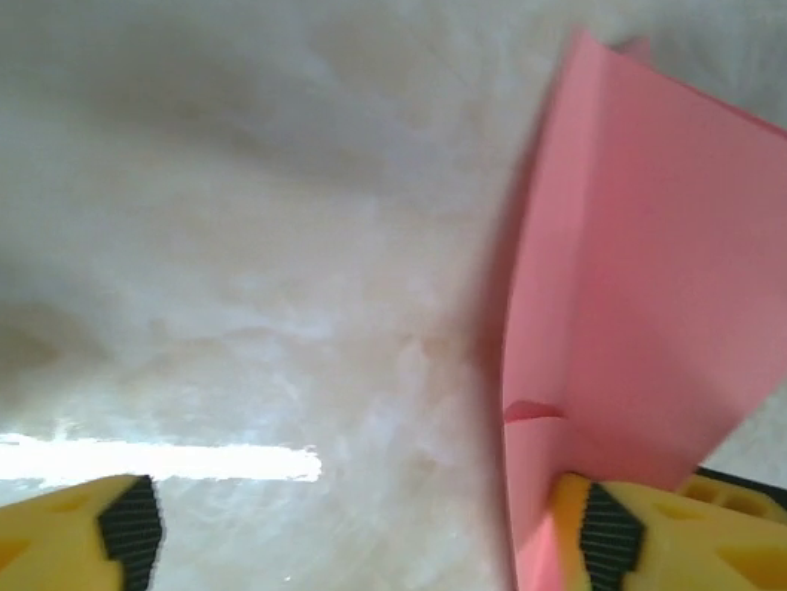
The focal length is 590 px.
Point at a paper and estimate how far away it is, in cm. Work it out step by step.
Pixel: (685, 259)
Edge pixels: (507, 329), (782, 380)
Apparent span = sqrt((782 - 507)^2 + (380 - 329)^2) = 280 px
Real span: about 7.4 cm
Depth = focal length * real span / apparent span = 590 * 7.4 / 280 = 15.6 cm
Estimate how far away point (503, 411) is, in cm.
18.0
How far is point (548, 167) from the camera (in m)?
0.16
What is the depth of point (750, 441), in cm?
28.9
